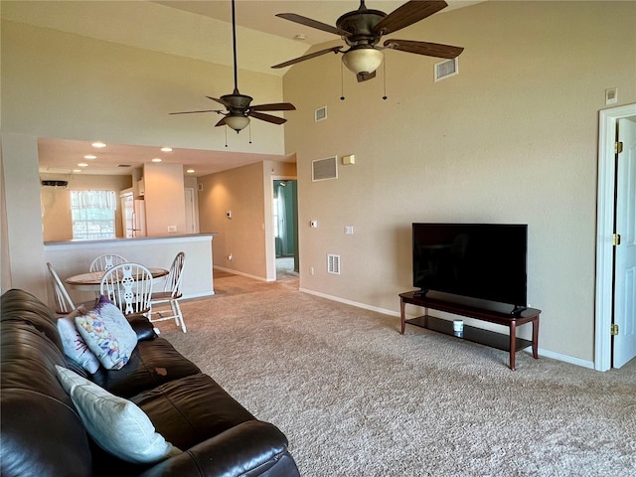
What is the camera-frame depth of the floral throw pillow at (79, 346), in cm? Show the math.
Edge pixels: (65, 315), (89, 374)
Real span across the view ≈ 37.8 cm
Span in the image = √((89 − 65)² + (374 − 315)²) = 64 px
Focal length ≈ 390 px
Depth = focal length × real span / span in the image = 390 × 37.8 / 64 = 230.3 cm
